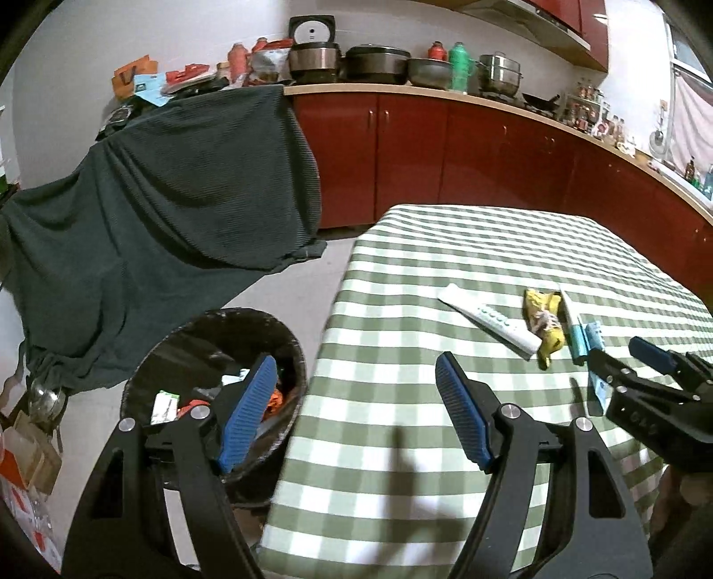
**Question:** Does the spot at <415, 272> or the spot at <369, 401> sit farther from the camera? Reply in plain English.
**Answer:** The spot at <415, 272> is deeper.

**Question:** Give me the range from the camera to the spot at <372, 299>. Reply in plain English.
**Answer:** The camera is 229 mm from the spot at <372, 299>.

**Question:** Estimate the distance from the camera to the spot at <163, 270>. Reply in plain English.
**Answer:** About 1073 mm.

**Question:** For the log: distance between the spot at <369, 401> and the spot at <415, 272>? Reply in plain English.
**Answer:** About 137 mm apart.

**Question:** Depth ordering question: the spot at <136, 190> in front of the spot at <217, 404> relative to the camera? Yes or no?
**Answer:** No

